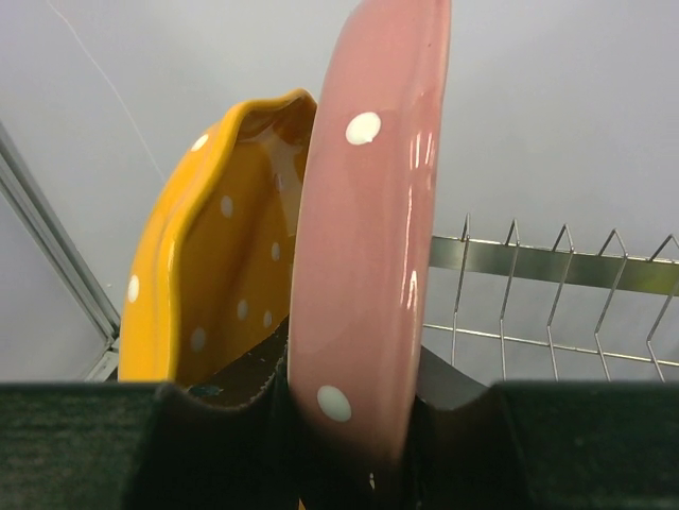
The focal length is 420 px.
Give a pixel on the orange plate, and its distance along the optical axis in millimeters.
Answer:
(218, 276), 111 millimeters

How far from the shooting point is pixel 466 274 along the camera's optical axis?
1.523ft

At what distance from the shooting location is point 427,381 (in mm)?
80

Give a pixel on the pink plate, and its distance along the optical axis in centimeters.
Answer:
(366, 266), 7.2 centimeters

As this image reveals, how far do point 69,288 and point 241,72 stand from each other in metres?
0.49

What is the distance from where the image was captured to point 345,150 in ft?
0.25

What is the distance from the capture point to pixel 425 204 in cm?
7.3

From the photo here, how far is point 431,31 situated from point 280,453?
85 mm

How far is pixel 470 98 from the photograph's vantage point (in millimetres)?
333

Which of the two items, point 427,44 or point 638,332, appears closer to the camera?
point 427,44

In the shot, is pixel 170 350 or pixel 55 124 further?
pixel 55 124

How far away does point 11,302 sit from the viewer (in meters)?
0.56

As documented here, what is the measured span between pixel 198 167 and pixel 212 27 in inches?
12.07

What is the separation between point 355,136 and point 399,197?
0.048ft

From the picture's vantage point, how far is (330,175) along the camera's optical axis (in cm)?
7.7

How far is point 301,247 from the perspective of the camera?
78mm

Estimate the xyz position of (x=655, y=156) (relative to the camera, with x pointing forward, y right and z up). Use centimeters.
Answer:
(32.6, 24.7, 8.2)

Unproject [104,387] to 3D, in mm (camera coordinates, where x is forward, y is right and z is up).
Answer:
(34, -20, -11)

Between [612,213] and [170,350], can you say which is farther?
[612,213]
